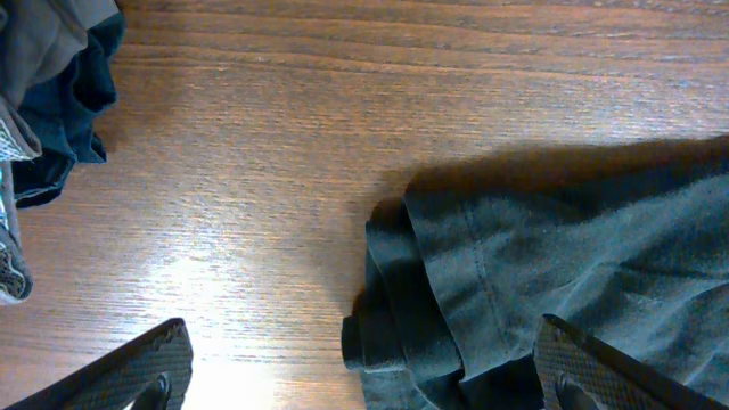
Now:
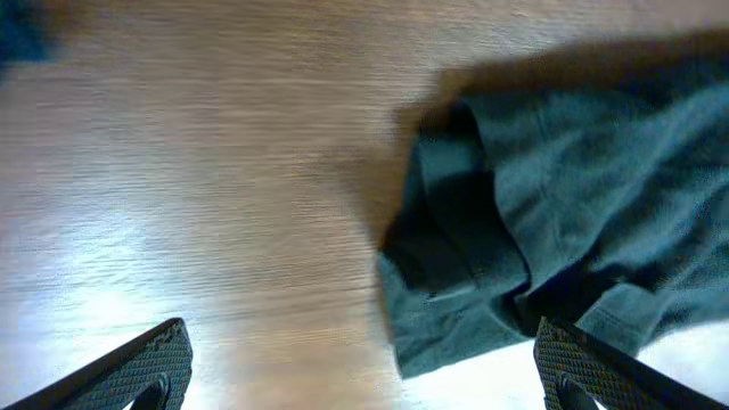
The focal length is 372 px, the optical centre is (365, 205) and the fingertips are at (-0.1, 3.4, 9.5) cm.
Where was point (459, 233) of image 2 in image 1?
[399, 313]
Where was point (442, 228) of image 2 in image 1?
[390, 306]
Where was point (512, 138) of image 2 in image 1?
[441, 235]
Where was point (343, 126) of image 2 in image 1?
[307, 213]
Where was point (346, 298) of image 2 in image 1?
[324, 357]
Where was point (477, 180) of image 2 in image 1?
[420, 267]
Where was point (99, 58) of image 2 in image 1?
[133, 159]
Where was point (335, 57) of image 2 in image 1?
[295, 161]
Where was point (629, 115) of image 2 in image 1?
[558, 221]
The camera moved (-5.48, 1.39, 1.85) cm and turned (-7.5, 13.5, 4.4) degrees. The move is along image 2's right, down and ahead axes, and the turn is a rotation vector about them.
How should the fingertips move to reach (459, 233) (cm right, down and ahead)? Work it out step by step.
In image 1: (399, 313)
Lens distortion: small
With the camera's turn undone = (399, 313) rotated by (7.5, -13.5, -4.4) degrees = (317, 263)
Disparity in x = 317 − 459 = -142 px
Pixels from centre = 317 − 365 = -48 px
Depth = (focal length × move right − pixels from centre × move ahead) / disparity = (372 × (-5.48) − (-48) × 1.85) / (-142) = (-2038.56 − (-88.8)) / (-142) = -1949.76 / (-142) = 13.7 cm
Right of the camera = (x − centre x) × depth / focal length = (459 − 365) × 13.7 / 372 = 3.5 cm
Down from the camera = (y − centre y) × depth / focal length = (233 − 205) × 13.7 / 372 = 1.0 cm
Offset = (right, down, depth) − fingertips = (3.5, 1.0, 13.7) − (-0.1, 3.4, 9.5) = (3.6, -2.4, 4.2) cm
Would closing now pinch that exact spot? no
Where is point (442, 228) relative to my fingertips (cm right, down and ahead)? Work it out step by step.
In image 1: (390, 306)
Lens distortion: small
With the camera's turn undone = (390, 306) rotated by (7.5, -13.5, -4.4) degrees = (308, 257)
Disparity in x = 308 − 442 = -134 px
Pixels from centre = 308 − 365 = -57 px
Depth = (focal length × move right − pixels from centre × move ahead) / disparity = (372 × (-5.48) − (-57) × 1.85) / (-134) = (-2038.56 − (-105.45)) / (-134) = -1933.11 / (-134) = 14.4 cm
Right of the camera = (x − centre x) × depth / focal length = (442 − 365) × 14.4 / 372 = 3.0 cm
Down from the camera = (y − centre y) × depth / focal length = (228 − 205) × 14.4 / 372 = 0.9 cm
Offset = (right, down, depth) − fingertips = (3.0, 0.9, 14.4) − (-0.1, 3.4, 9.5) = (3.1, -2.5, 4.9) cm
Would closing now pinch that exact spot? no
